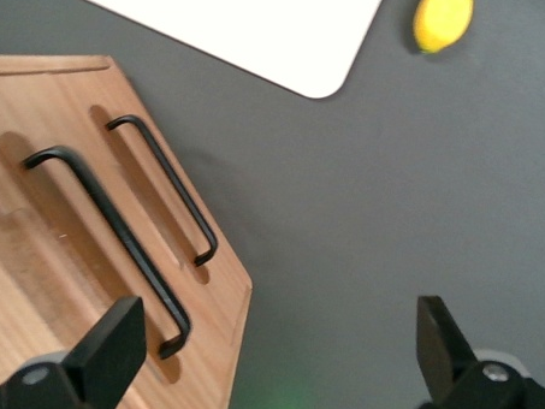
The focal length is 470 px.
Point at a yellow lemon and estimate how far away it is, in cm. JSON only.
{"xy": [445, 7], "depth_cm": 51.1}
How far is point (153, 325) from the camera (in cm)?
33.6
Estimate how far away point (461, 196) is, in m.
0.596
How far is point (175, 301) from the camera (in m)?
0.326
